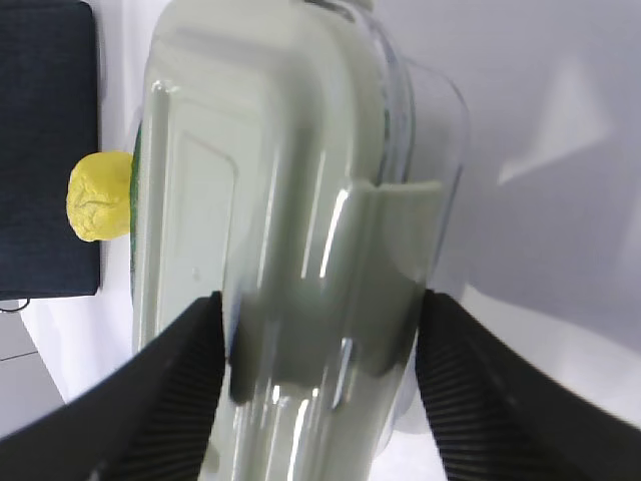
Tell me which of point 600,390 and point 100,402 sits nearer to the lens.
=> point 100,402
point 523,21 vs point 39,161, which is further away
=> point 39,161
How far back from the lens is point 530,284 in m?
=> 0.124
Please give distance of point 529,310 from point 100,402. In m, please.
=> 0.100
